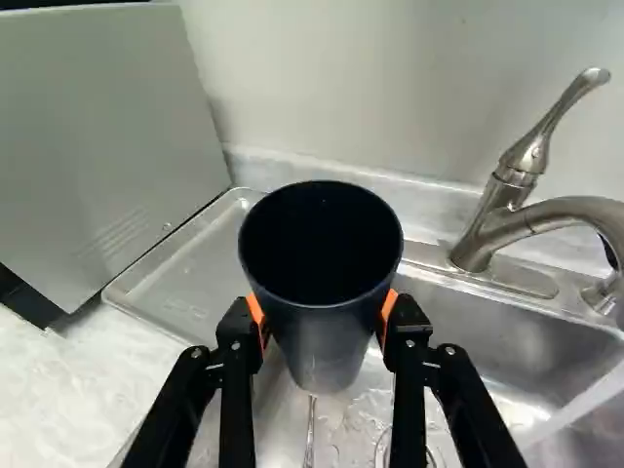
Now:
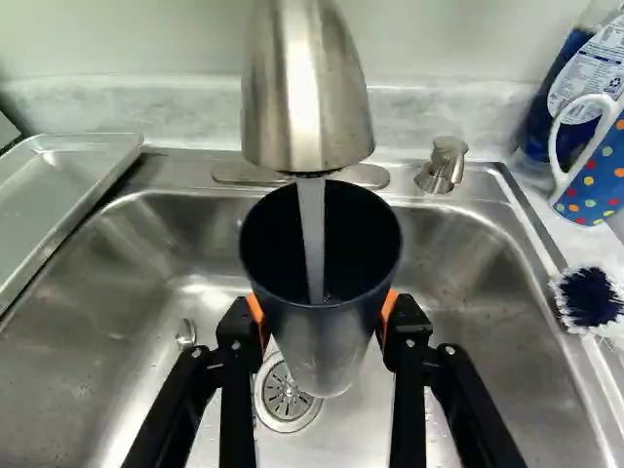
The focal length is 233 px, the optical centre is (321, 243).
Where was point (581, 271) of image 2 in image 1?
out of view
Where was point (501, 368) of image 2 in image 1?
out of view
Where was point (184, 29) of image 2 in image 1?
[394, 140]
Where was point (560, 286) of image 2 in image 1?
out of view
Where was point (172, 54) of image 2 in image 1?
[373, 153]
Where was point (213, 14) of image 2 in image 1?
[423, 134]
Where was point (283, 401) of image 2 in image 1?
out of view
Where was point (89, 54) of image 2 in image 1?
[307, 141]
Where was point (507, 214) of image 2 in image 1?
out of view
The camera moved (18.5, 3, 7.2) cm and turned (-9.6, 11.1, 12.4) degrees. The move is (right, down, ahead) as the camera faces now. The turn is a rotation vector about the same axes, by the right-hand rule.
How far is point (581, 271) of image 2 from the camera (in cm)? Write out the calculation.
In image 1: out of view, so can't triangulate
Depth by eye ≈ 19.9 cm
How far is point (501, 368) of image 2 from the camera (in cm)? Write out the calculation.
In image 1: out of view, so can't triangulate
Depth by eye ≈ 26.1 cm
